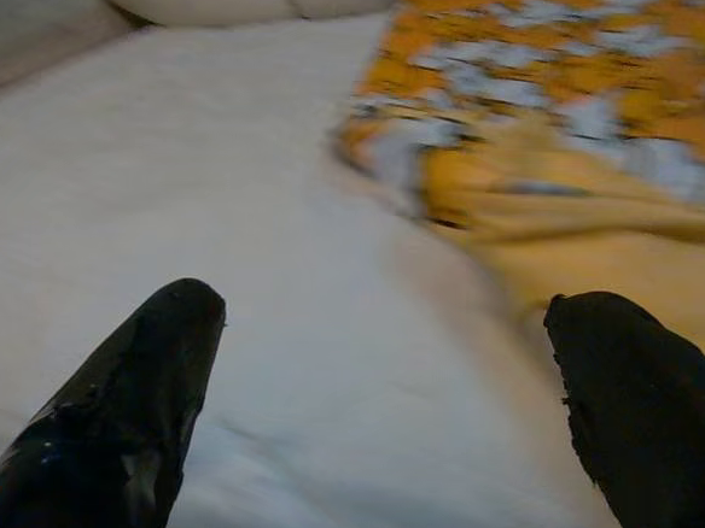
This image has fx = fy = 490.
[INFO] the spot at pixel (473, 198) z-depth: 33.2 cm
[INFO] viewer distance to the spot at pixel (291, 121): 69.2 cm
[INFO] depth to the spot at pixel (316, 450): 30.1 cm
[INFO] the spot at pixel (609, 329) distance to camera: 8.3 cm
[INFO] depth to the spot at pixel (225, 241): 46.5 cm
